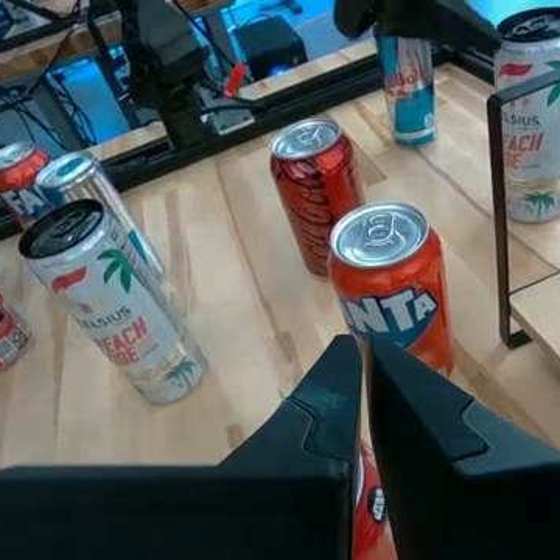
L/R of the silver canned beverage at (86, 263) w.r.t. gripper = Left.
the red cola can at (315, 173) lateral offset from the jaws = Left 2 centimeters.
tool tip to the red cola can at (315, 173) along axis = 27 centimeters.
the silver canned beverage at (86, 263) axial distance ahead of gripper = 18 centimeters.
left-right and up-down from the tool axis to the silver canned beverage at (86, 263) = Left 15 centimeters; down 4 centimeters.
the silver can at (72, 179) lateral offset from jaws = Left 22 centimeters.
